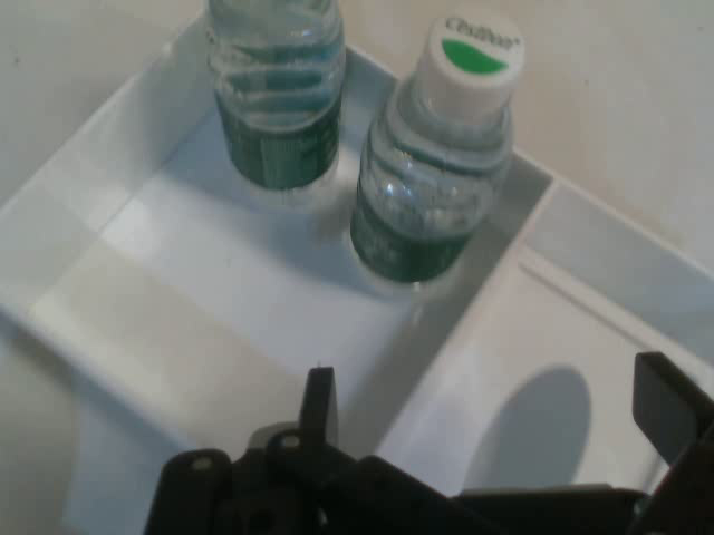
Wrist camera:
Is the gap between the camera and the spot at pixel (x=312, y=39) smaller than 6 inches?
nope
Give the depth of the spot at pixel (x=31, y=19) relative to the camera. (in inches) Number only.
16.7
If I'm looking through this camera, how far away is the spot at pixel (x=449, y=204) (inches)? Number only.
10.5
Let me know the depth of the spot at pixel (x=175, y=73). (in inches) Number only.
13.7
